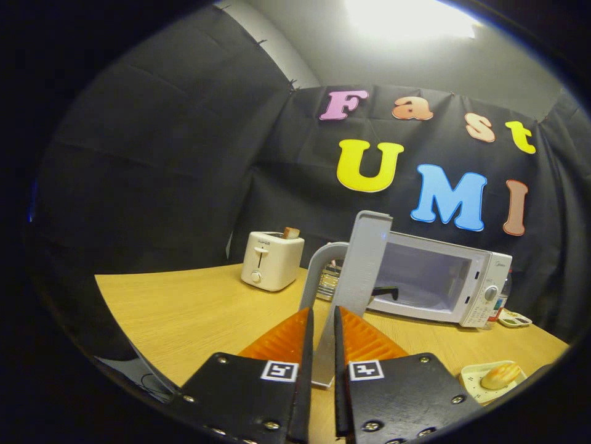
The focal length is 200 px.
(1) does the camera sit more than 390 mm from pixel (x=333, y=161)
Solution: Yes.
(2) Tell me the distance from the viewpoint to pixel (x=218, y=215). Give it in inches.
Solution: Around 36.3 in.
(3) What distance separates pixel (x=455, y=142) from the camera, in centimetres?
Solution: Around 65.7 cm.
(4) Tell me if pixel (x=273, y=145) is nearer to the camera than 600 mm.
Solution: No.
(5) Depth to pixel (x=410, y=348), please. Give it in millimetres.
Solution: Around 266 mm.
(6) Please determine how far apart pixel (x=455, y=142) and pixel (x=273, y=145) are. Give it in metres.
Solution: Around 0.952 m.
